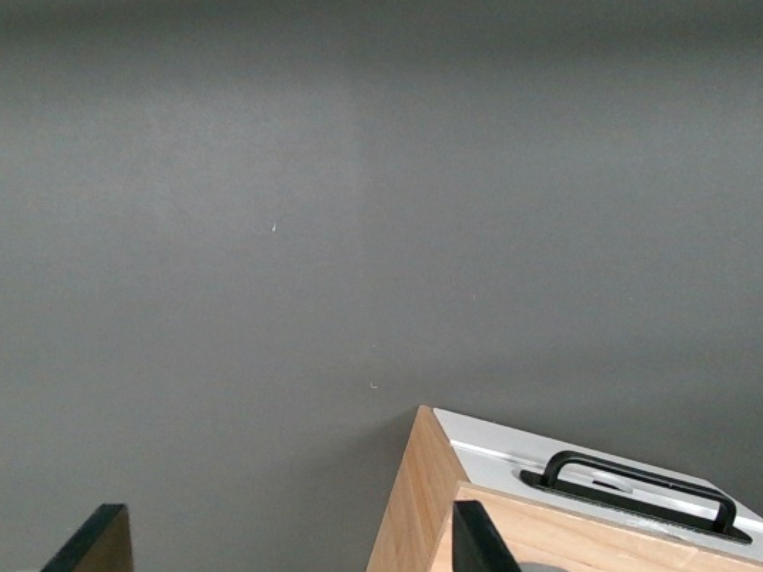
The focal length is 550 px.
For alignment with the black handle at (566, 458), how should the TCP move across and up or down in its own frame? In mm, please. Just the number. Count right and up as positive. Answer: +210, -71
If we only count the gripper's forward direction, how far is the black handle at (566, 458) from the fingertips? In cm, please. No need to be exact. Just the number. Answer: 29
